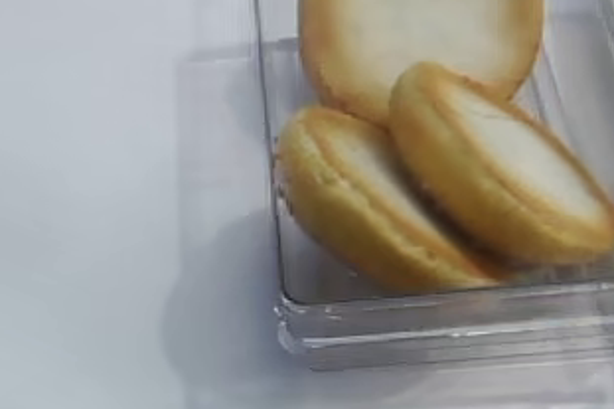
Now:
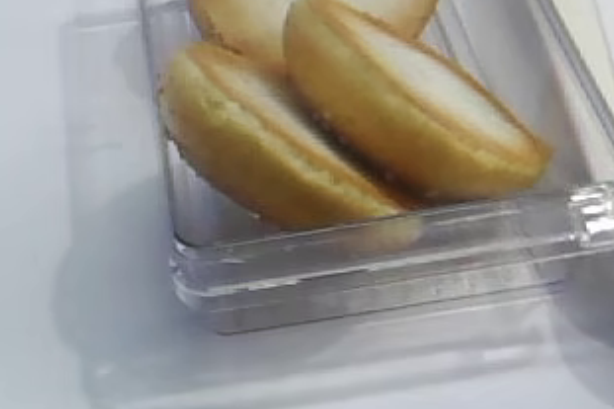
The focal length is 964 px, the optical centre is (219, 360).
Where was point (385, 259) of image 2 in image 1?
[468, 326]
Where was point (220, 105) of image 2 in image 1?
[332, 182]
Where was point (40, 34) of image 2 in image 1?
[158, 66]
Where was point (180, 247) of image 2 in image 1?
[285, 301]
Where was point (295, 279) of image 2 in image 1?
[386, 337]
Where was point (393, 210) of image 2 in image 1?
[479, 281]
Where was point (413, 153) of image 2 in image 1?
[501, 229]
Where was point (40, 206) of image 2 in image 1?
[153, 235]
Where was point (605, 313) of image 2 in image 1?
out of view
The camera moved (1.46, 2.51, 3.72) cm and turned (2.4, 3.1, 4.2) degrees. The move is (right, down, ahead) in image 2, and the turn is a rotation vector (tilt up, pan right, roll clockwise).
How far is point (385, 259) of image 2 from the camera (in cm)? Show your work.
Same point in image 1: (468, 326)
Lens distortion: small
With the camera's turn undone = (468, 326) rotated by (-2.4, -3.1, -4.2) degrees = (411, 351)
Parallax in y = 351 − 259 = 92 px
Pixels from centre = 351 − 360 = -9 px
Depth = (focal length × move down − pixels from centre × move ahead) ÷ parallax = (964 × 2.51 − (-9) × 3.72) ÷ 92 = (2419.64 − (-33.48)) ÷ 92 = 2453.12 ÷ 92 = 26.7 cm
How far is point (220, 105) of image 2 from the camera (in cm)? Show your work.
Same point in image 1: (332, 182)
Lens distortion: small
With the camera's turn undone = (332, 182) rotated by (-2.4, -3.1, -4.2) degrees = (267, 218)
Parallax in y = 218 − 105 = 113 px
Pixels from centre = 218 − 360 = -142 px
Depth = (focal length × move down − pixels from centre × move ahead) ÷ parallax = (964 × 2.51 − (-142) × 3.72) ÷ 113 = (2419.64 − (-528.24)) ÷ 113 = 2947.88 ÷ 113 = 26.1 cm
